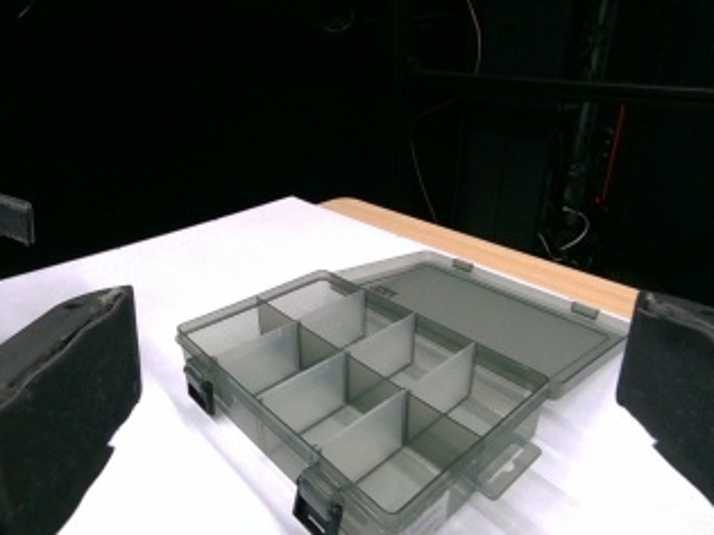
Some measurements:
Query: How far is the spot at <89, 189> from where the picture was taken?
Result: 99.2 centimeters
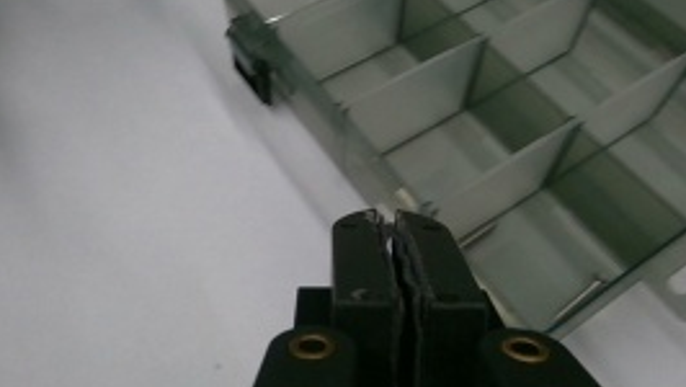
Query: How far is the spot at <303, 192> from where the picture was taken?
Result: 22.6 centimeters
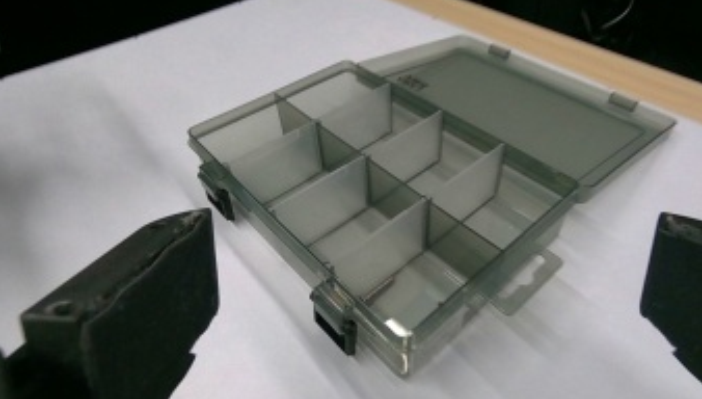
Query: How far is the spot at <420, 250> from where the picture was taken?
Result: 24.8 centimeters
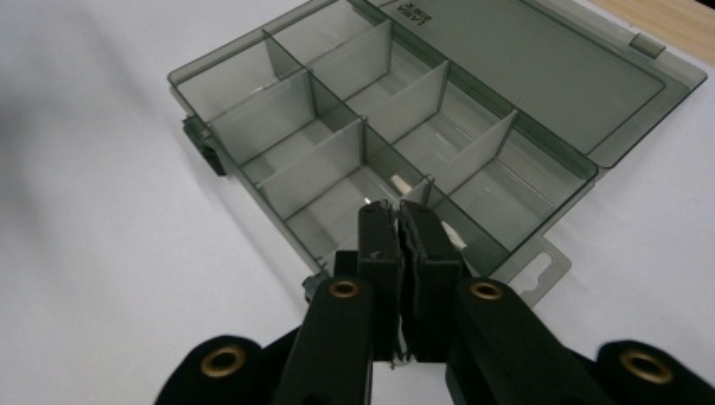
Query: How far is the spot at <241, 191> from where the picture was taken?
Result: 21.9 centimeters
